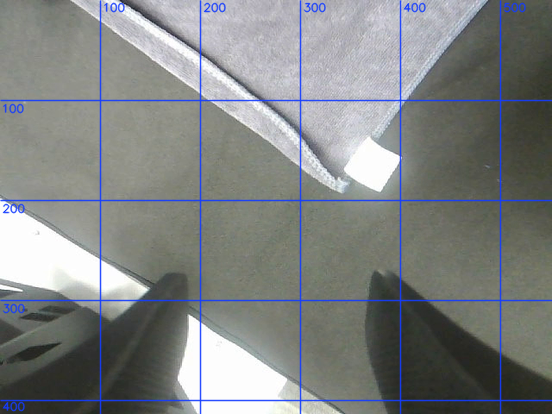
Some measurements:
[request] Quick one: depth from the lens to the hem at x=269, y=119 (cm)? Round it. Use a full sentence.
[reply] From the viewpoint of this photo, the hem at x=269, y=119 is 27 cm away.
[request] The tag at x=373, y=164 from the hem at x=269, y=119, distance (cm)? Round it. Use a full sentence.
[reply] As the crow flies, the tag at x=373, y=164 to the hem at x=269, y=119 is 7 cm.
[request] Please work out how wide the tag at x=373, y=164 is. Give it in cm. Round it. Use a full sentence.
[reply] The physical width of the tag at x=373, y=164 comes out to 3 cm.
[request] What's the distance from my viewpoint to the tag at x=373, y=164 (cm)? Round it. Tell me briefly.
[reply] The tag at x=373, y=164 is at a depth of 27 cm.
